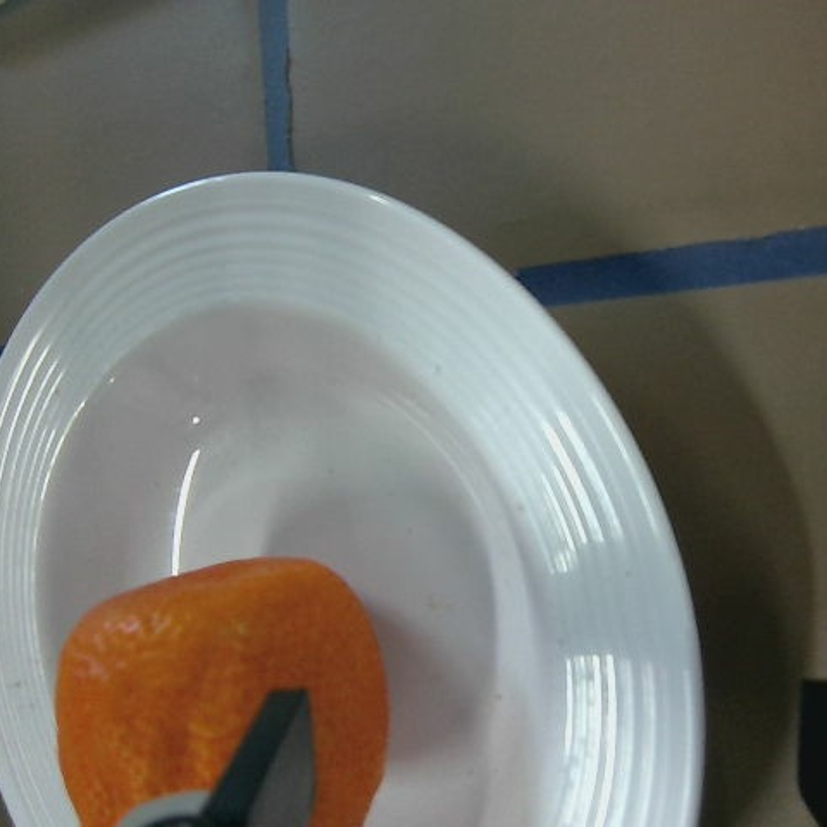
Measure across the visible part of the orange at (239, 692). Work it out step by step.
Real span ≈ 7.0 cm
Endpoints: (57, 692), (385, 692)
Span in the image = 385 - 57 = 328 px
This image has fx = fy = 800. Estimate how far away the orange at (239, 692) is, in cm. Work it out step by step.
Depth = focal length · real span / span in the image = 800 · 7.0 / 328 = 17.1 cm
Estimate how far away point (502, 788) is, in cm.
18.6
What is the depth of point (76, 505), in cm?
23.4
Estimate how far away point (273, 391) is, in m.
0.210
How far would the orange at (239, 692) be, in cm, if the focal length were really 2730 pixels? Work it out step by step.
Depth = focal length · real span / span in the image = 2730 · 7.0 / 328 = 58.3 cm
